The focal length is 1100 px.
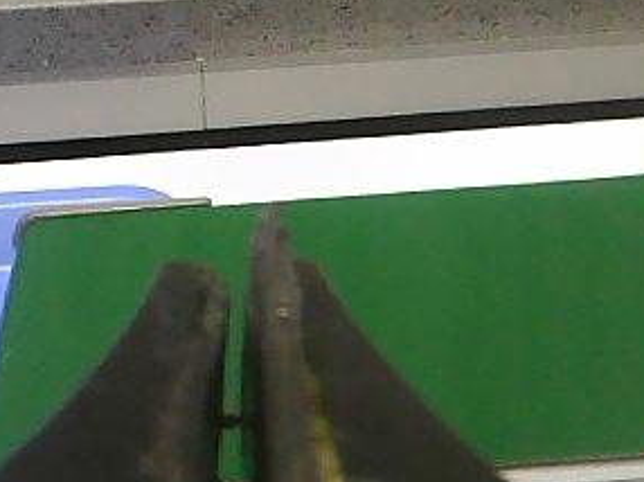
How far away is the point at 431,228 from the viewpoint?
16.96 inches

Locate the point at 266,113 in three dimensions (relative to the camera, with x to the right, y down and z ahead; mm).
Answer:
(-31, -72, 628)

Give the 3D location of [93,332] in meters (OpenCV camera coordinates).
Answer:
(-0.079, 0.031, 0.384)

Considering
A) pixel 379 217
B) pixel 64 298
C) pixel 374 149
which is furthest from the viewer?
pixel 374 149

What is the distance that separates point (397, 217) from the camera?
1.435ft

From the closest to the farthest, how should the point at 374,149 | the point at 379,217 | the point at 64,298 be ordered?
the point at 64,298
the point at 379,217
the point at 374,149

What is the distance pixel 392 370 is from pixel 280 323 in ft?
0.042

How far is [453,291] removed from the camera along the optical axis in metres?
0.398

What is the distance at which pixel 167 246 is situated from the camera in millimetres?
425

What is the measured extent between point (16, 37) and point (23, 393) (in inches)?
11.13

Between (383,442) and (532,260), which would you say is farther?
(532,260)

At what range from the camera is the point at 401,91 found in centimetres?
62.6

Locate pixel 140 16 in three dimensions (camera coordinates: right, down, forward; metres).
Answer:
(-0.098, -0.120, 0.584)

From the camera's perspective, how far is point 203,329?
10.3 cm

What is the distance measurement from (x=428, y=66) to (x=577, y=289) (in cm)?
25.0

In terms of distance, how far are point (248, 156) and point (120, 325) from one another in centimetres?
25.3

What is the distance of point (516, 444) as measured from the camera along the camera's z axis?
339 millimetres

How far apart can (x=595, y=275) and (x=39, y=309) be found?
0.646ft

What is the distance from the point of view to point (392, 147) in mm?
628

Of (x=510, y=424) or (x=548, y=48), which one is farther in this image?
(x=548, y=48)

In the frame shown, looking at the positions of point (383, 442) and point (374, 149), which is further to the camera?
point (374, 149)

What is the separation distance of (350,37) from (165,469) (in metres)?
0.539

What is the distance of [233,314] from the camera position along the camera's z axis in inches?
15.43
